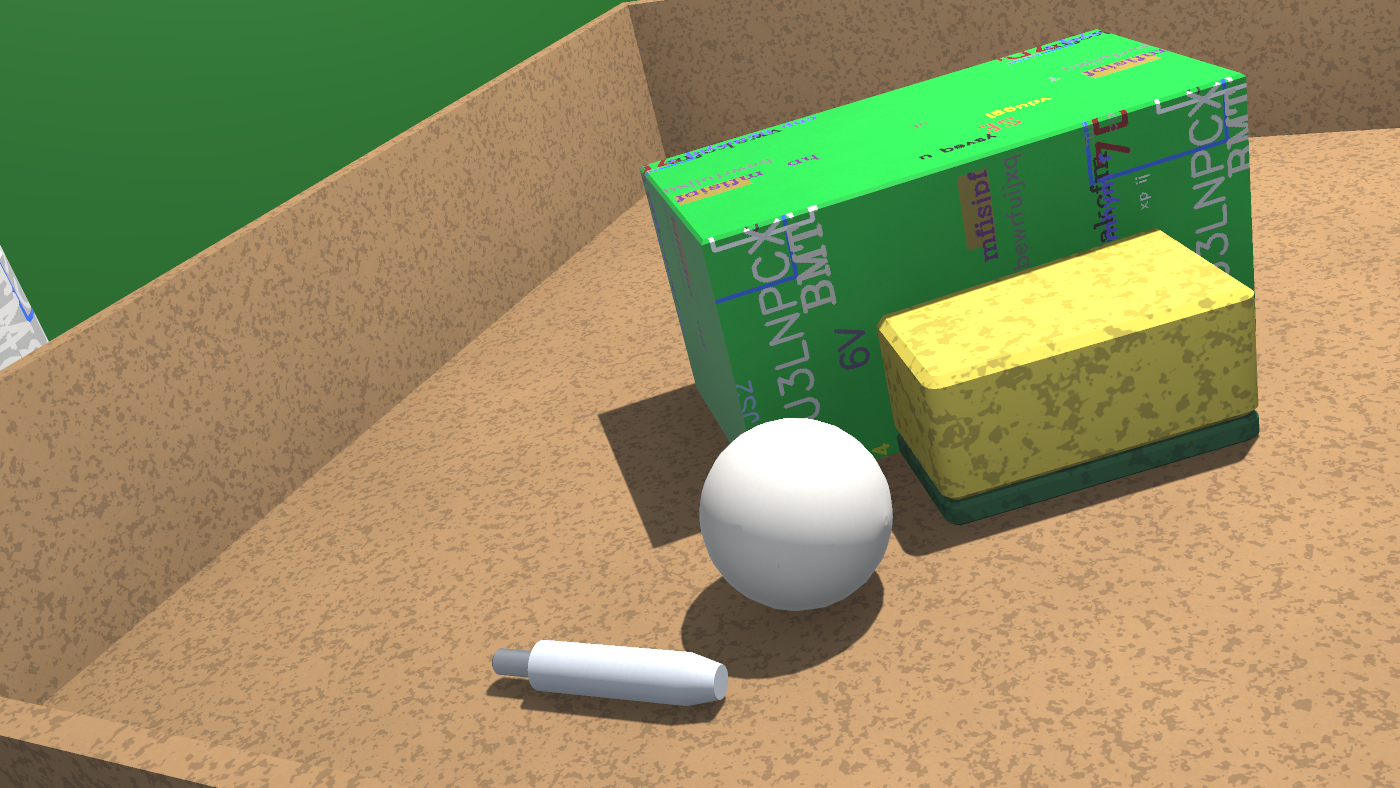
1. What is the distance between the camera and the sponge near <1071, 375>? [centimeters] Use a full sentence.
The depth of the sponge near <1071, 375> is 28.0 cm.
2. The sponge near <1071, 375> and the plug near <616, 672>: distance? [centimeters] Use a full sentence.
The actual distance between the sponge near <1071, 375> and the plug near <616, 672> is close to 11.3 cm.
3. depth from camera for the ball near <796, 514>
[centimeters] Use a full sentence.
In this image, the depth of the ball near <796, 514> is roughly 25.5 cm.
